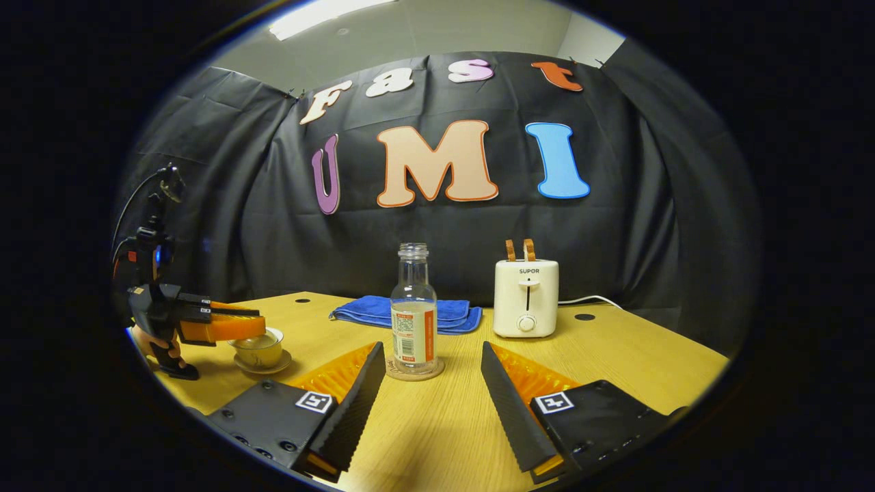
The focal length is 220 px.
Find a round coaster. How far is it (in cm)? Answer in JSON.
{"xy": [393, 373], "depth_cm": 25.6}
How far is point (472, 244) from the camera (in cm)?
61.8
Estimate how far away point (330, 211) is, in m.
0.722
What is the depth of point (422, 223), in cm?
64.9
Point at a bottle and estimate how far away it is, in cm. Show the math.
Position in the image: (414, 298)
Edge pixels: (391, 308), (435, 308)
Size in pixels = 435 − 391 = 44 px
Real size ≈ 5.5 cm
Distance from the camera = focal length × real size ÷ size in pixels = 220 × 5.5 ÷ 44 = 27.5 cm
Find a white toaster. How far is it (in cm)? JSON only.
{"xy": [527, 279], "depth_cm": 36.1}
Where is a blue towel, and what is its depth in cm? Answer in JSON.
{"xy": [369, 309], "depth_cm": 52.5}
